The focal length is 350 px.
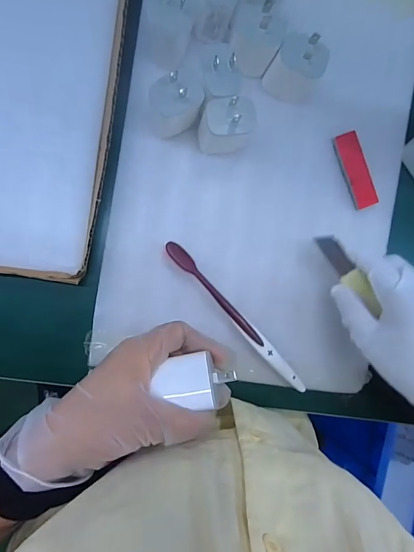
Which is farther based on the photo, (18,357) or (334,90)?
(334,90)

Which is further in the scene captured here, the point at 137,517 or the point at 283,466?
the point at 283,466

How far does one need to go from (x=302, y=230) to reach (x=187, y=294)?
12.6 cm

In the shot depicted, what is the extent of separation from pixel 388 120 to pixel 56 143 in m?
0.320

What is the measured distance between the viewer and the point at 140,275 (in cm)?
30.6

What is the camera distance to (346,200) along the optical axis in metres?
0.339

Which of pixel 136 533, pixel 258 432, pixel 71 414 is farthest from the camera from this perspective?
pixel 258 432

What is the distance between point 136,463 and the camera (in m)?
0.229

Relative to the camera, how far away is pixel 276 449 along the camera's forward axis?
255mm

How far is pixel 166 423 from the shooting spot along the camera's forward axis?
226mm

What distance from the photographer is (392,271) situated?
0.279m

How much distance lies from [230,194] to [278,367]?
0.167 metres

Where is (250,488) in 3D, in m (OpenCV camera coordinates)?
(0.028, 0.135, 0.219)

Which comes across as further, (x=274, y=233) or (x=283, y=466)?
(x=274, y=233)

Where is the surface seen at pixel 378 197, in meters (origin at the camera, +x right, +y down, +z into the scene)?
(0.171, -0.079, 0.345)

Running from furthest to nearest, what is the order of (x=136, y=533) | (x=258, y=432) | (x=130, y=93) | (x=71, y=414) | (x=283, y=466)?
1. (x=130, y=93)
2. (x=258, y=432)
3. (x=283, y=466)
4. (x=71, y=414)
5. (x=136, y=533)

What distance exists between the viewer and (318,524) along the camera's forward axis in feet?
0.685

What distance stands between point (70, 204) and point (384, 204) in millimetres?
299

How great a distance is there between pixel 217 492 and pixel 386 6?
454 millimetres

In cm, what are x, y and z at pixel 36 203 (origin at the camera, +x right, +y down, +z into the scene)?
(-14.5, -6.2, 29.4)

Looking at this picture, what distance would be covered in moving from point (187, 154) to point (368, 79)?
7.90 inches

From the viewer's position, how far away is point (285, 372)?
1.067ft

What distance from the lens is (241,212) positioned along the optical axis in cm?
32.5
